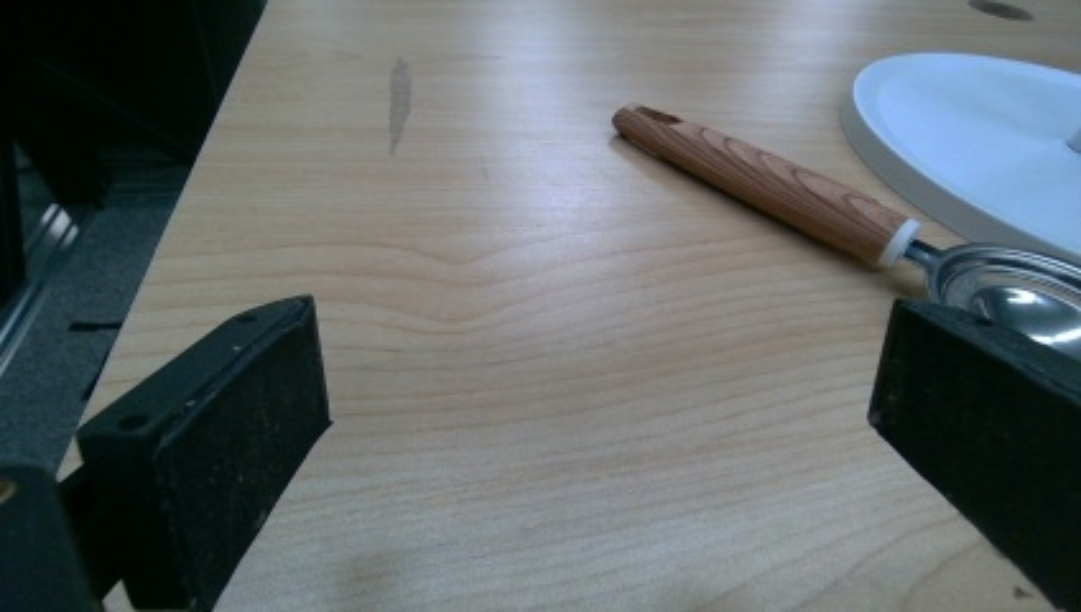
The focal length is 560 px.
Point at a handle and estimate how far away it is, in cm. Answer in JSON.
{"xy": [840, 215], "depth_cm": 18.4}
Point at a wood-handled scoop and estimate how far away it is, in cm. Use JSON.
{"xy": [1015, 286], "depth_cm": 17.4}
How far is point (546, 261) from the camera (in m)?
0.180
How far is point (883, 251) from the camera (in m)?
0.178
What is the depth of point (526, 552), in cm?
11.6
